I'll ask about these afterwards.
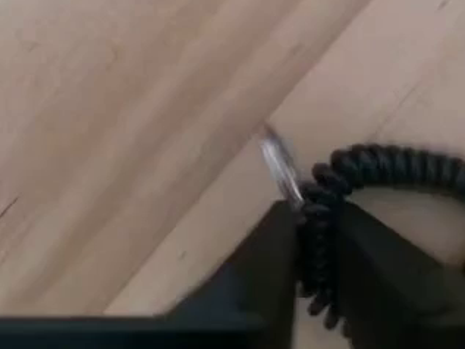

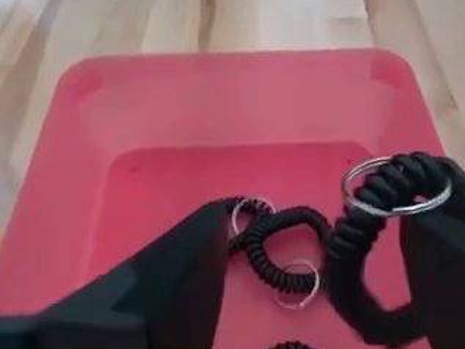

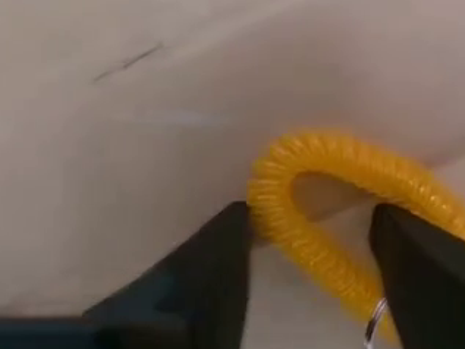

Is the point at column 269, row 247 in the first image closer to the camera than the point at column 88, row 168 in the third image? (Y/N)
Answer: Y.
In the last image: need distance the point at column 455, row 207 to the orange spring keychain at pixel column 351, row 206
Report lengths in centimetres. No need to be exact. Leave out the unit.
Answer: 2
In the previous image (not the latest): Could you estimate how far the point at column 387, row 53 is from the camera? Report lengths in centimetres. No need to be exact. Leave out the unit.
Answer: 26
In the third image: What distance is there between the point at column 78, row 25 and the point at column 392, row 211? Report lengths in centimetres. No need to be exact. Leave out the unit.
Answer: 8
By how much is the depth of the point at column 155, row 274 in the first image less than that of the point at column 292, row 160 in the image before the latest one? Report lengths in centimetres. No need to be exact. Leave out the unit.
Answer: 19
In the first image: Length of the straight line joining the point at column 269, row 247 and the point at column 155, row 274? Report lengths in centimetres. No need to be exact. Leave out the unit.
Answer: 4
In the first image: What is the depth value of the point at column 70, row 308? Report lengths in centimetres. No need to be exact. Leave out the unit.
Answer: 11
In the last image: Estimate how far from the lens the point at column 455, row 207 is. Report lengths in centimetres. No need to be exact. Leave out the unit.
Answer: 9
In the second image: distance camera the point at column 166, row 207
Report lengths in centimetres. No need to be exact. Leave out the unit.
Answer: 29
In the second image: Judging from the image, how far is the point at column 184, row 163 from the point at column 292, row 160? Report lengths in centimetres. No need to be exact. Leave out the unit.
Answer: 7
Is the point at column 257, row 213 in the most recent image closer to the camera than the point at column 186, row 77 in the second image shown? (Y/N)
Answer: Y.
